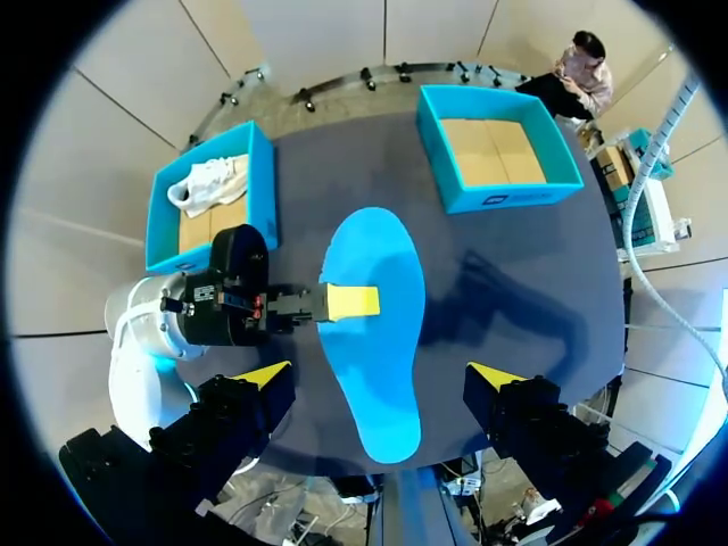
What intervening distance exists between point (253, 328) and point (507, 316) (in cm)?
55.0

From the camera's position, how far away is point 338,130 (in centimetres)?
56.1

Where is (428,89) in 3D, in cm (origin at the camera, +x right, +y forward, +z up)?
(11.4, 43.0, 45.4)

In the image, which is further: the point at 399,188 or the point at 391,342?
the point at 399,188

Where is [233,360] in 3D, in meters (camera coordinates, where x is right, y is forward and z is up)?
(-0.388, 0.524, -0.212)

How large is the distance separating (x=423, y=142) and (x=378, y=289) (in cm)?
53.3

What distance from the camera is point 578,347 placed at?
1.697 ft

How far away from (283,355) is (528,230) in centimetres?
69.8

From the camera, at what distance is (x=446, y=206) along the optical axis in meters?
0.53

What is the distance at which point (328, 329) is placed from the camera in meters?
0.18

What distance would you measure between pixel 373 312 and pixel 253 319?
0.10 meters

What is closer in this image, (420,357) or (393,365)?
(393,365)

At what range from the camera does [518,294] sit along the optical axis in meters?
0.53

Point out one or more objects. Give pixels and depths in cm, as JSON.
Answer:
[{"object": "insole", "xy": [375, 342], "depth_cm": 18.5}]

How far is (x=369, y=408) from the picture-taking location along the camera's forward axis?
0.19 meters

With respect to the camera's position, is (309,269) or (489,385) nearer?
(489,385)

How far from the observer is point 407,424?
0.20 metres

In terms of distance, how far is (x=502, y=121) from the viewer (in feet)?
1.82
